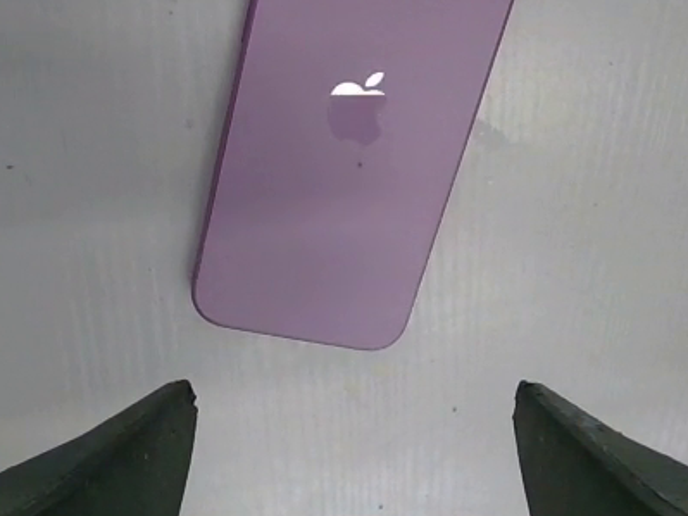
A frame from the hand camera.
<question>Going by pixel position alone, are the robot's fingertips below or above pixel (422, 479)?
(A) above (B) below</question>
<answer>(A)</answer>
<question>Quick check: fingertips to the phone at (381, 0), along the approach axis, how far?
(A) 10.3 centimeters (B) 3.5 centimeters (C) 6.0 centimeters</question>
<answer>(A)</answer>
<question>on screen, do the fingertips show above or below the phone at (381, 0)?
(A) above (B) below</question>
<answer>(B)</answer>
